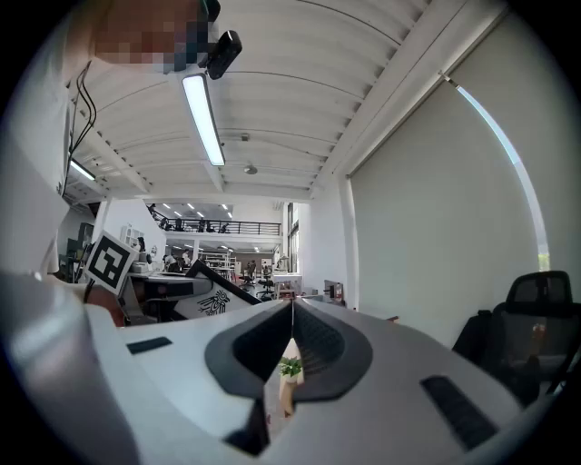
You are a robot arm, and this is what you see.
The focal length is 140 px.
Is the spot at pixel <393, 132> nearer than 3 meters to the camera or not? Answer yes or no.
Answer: Yes
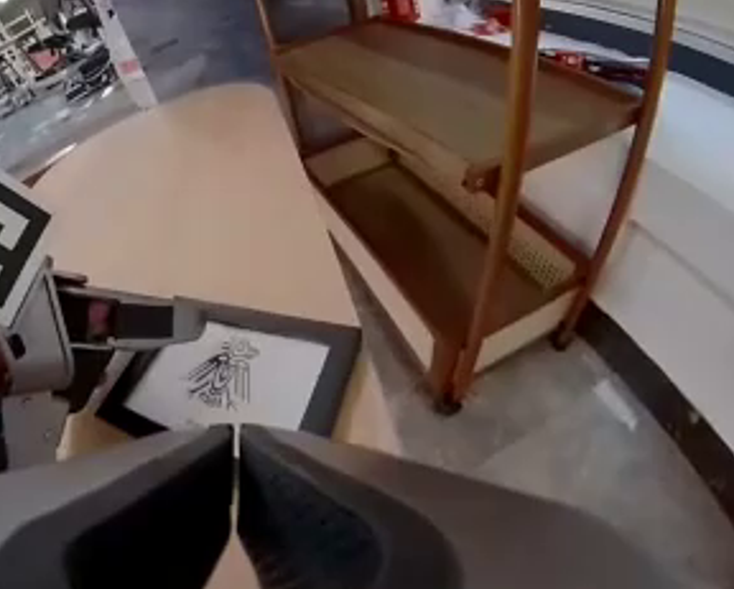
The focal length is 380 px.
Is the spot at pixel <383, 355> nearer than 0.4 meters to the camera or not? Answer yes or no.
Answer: No
